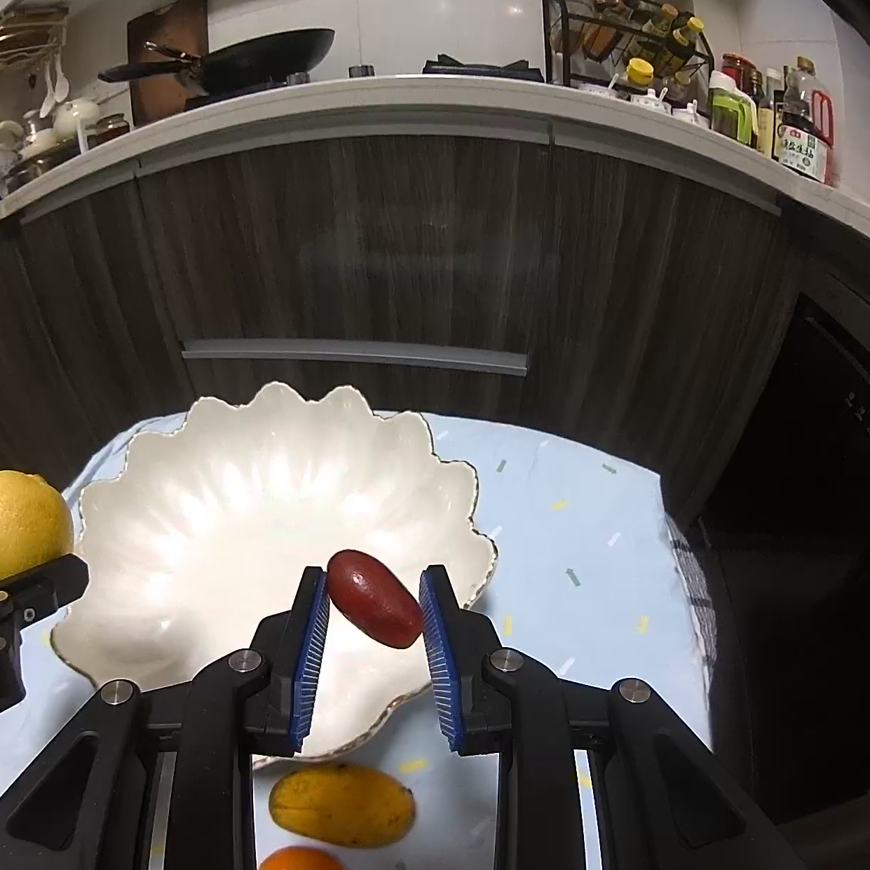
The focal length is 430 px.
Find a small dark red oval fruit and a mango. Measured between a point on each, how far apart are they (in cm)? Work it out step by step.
Small dark red oval fruit: at (374, 608), depth ~ 10.8 cm
Mango: at (343, 807), depth ~ 16.0 cm
Offset in the image plane ~ 12.9 cm
Depth offset = 16.0 - 10.8 = 5.2 cm
Distance = sqrt(offset in the image plane**2 + depth offset**2) = sqrt(12.9**2 + 5.2**2) = 13.9 cm
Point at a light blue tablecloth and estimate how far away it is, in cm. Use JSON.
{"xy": [578, 544], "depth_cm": 29.7}
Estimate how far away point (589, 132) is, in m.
0.348
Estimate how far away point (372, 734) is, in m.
0.160
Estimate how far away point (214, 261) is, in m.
0.574
